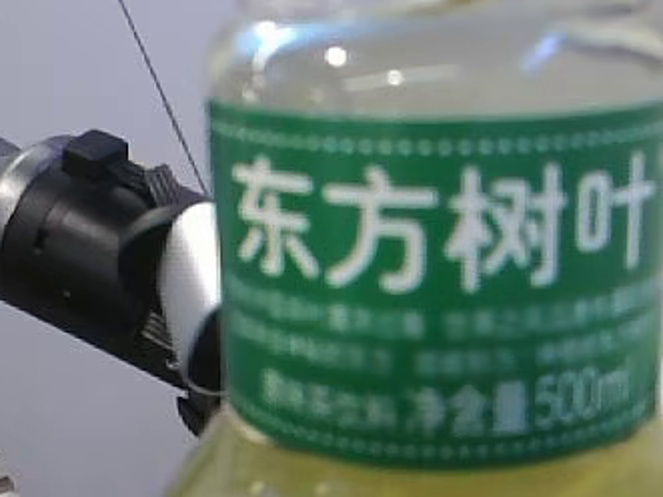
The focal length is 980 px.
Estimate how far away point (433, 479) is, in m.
0.075
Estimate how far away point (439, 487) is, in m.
0.075
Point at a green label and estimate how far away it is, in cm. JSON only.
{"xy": [445, 283], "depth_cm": 7.1}
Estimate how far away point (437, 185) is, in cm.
6.9
